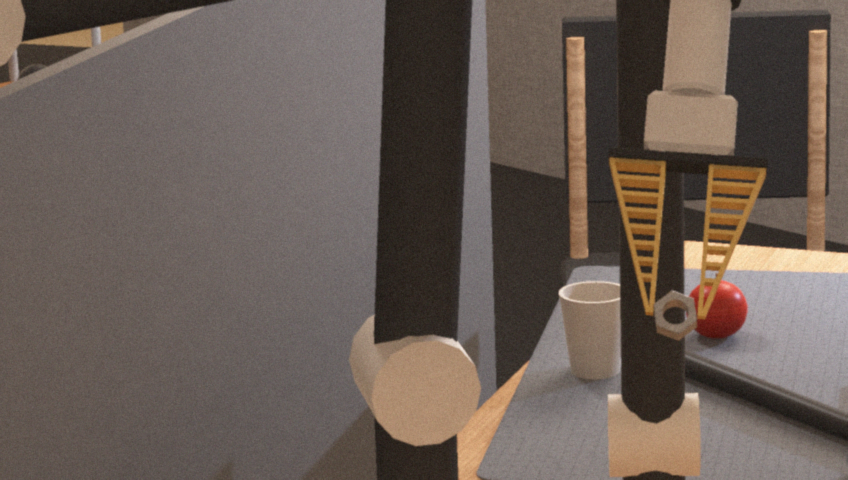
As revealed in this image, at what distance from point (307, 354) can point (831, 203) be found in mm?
3268

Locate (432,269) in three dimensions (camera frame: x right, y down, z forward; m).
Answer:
(0.007, 0.024, 2.128)

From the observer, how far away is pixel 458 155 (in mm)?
2114

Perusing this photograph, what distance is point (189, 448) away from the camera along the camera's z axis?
2431mm

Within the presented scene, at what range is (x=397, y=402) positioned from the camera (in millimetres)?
2137

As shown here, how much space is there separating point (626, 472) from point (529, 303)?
3.257 meters

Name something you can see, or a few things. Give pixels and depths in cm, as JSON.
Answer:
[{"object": "nut", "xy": [677, 329], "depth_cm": 165.1}]

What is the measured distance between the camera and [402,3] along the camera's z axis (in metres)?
2.073

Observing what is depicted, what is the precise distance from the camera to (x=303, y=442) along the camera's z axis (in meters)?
2.677

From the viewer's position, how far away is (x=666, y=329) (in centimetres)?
165.2

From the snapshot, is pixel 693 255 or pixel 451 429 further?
pixel 693 255

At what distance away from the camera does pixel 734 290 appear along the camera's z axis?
269.2 cm

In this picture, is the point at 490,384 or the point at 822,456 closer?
the point at 822,456

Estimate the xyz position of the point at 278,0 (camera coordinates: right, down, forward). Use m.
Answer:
(-0.142, -0.234, 2.539)

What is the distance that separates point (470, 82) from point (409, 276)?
950 millimetres

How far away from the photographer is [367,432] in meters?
2.837

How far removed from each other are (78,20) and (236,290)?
517mm

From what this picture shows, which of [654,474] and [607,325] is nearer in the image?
[654,474]
